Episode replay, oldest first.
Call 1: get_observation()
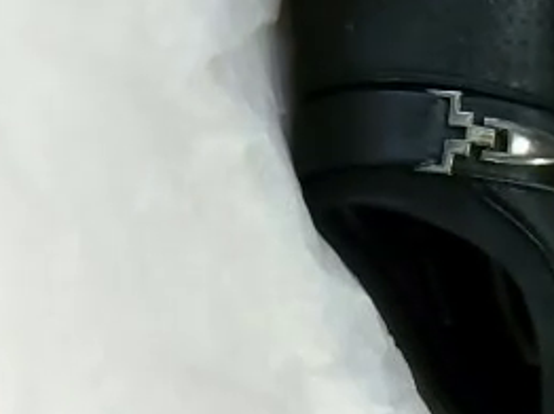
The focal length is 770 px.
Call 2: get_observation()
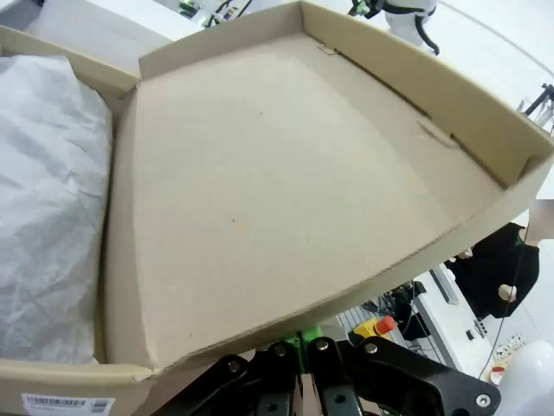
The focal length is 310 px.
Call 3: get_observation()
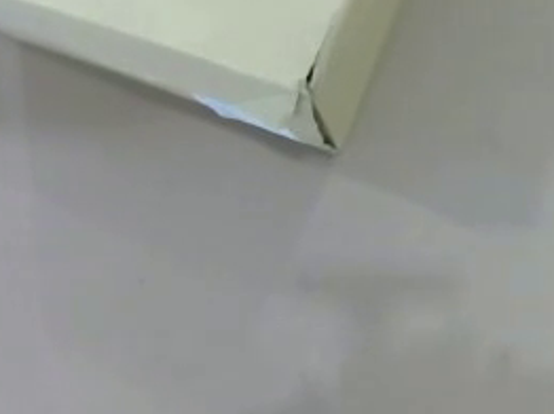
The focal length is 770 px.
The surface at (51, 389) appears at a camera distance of 41.7 cm.
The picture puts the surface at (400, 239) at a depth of 39.6 cm.
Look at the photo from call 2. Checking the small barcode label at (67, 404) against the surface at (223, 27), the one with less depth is the small barcode label at (67, 404).
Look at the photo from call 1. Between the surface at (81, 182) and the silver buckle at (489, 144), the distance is 11.7 cm.
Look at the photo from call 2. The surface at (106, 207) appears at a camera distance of 25.2 cm.
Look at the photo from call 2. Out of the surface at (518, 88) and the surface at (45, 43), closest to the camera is the surface at (45, 43).
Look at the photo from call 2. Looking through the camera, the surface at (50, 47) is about 23.6 cm away.
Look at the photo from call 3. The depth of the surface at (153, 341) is 41.1 cm.
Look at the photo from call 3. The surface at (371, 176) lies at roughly 40.3 cm from the camera.
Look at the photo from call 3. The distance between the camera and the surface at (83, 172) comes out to 43.1 cm.
